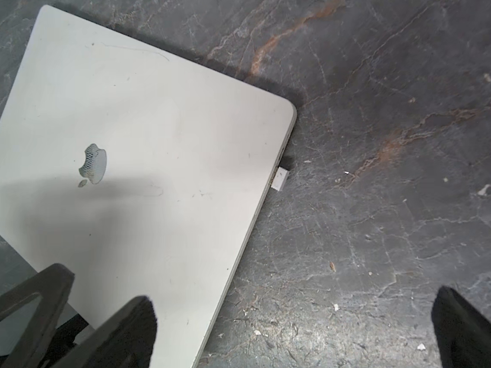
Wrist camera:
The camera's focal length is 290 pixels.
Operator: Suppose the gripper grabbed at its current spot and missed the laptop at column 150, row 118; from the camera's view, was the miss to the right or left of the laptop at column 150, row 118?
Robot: right
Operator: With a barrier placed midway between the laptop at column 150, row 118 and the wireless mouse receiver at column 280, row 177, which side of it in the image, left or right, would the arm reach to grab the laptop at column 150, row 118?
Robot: left
